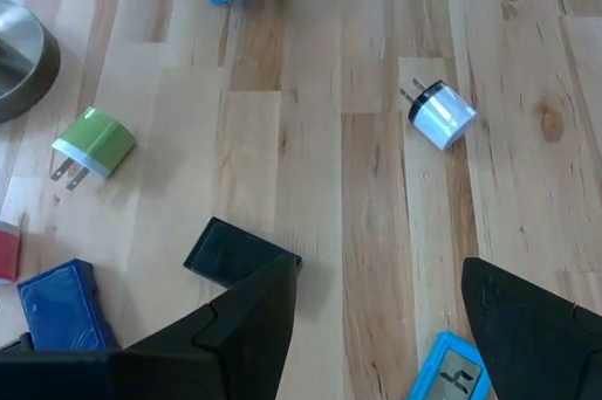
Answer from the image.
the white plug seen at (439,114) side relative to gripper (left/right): right
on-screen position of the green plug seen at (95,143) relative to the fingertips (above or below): above
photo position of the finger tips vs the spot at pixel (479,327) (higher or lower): higher
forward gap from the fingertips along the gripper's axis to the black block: 10.5 centimetres
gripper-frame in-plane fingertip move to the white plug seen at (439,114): 4.6 centimetres to the right, then 3.3 centimetres up
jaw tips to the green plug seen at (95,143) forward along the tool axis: 13.5 centimetres
